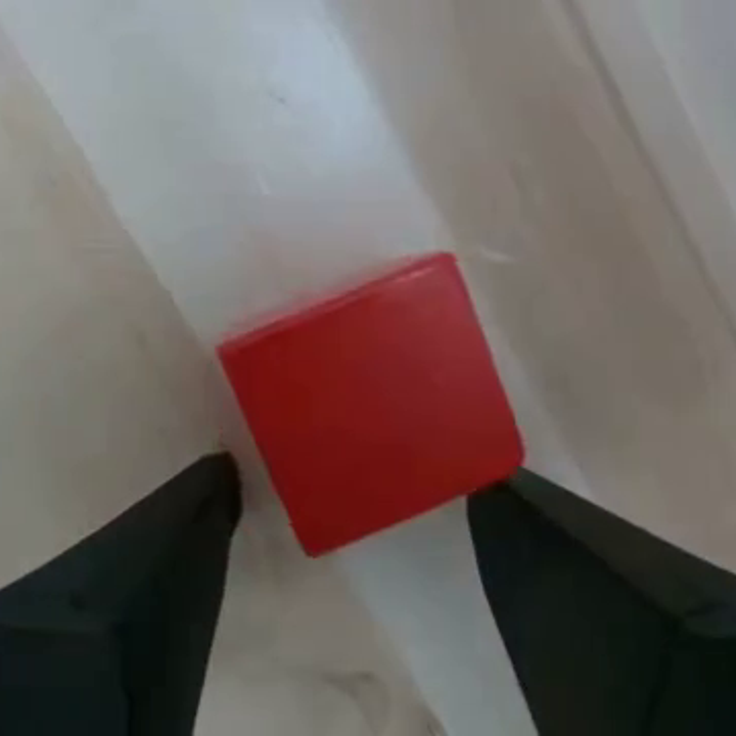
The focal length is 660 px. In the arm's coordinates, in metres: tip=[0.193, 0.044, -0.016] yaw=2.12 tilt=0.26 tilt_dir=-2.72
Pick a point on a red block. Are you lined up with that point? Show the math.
Red block: pixel (364, 377)
Where the gripper would land: (351, 483)
Gap right in the picture: about -0.001 m
Gap up in the picture: about 0.021 m
Picture right, in the arm's axes = (cos(yaw), sin(yaw)) = (cos(2.12), sin(2.12)) = (-0.522, 0.853)
Picture up, in the arm's axes = (-sin(yaw), cos(yaw)) = (-0.853, -0.522)
Move = gap right * picture right + gap up * picture up = -0.001 * (-0.522, 0.853) + 0.021 * (-0.853, -0.522) = (-0.017, -0.012) m
Goal = tip + move = (0.193, 0.044) + (-0.017, -0.012) = (0.176, 0.032) m
Length of the move = sqrt((-0.017)^2 + (-0.012)^2) = 0.021 m
Lined up (within 0.02 m)? 0.021 >= 0.02, so no
